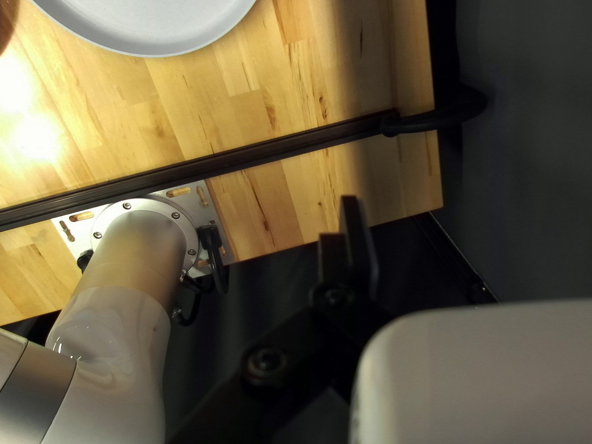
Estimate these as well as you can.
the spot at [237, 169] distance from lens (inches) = 20.1
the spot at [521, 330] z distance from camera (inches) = 2.9
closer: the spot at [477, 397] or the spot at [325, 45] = spot at [477, 397]
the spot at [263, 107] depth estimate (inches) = 19.1
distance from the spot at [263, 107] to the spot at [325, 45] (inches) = 3.7
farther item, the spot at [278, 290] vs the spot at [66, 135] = spot at [278, 290]
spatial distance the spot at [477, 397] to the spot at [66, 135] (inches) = 20.2
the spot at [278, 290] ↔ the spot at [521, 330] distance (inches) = 29.5
